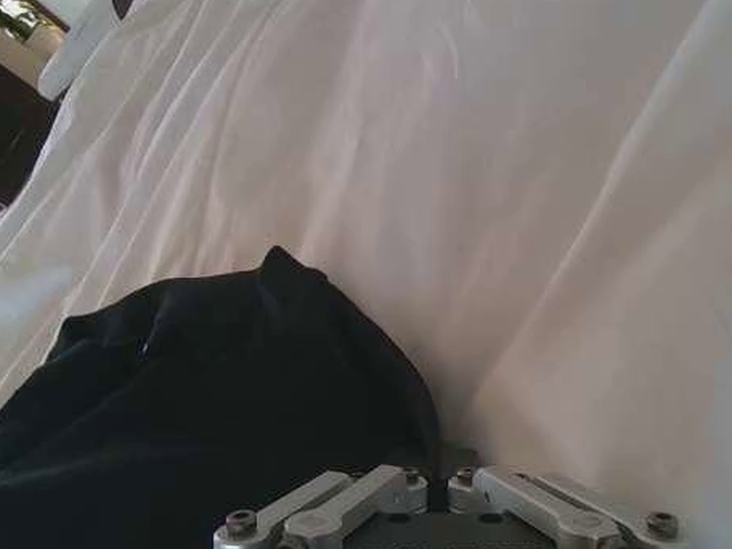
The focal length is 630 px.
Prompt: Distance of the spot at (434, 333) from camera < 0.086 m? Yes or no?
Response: No

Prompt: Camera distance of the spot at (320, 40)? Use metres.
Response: 0.393 m

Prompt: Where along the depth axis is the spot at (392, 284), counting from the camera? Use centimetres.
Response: 23.5 cm

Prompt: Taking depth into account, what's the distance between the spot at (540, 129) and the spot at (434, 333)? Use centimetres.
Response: 8.6 cm

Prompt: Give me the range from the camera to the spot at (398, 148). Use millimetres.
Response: 275 mm

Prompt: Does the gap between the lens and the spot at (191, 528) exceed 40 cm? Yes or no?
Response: No

